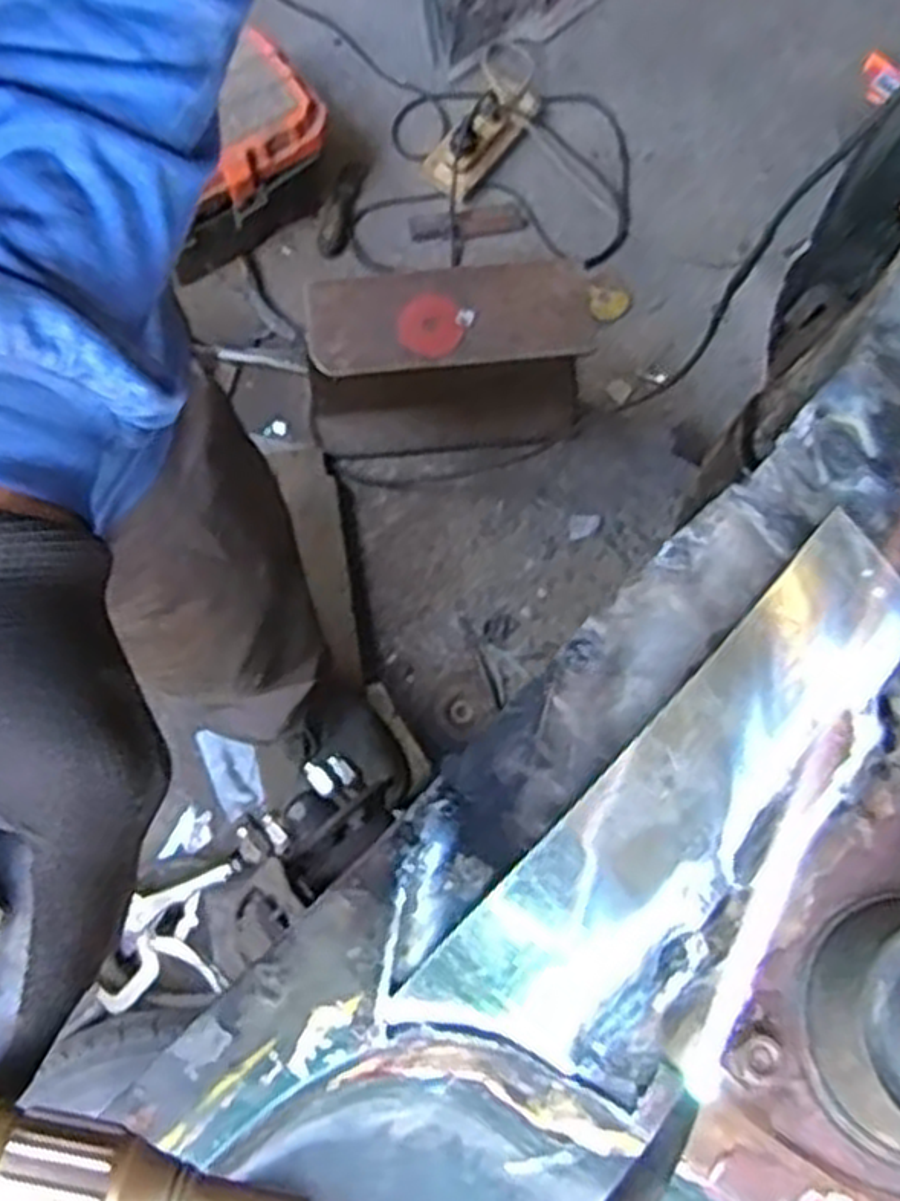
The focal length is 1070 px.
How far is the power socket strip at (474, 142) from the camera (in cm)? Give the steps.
Opposite edges: (527, 87), (437, 188)
Actual size: about 19.4 cm
Apparent size = sqrt((527 - 437)^2 + (188 - 87)^2) = 135 px
Depth = focal length * actual size / apparent size = 1070 * 19.4 / 135 = 153.8 cm
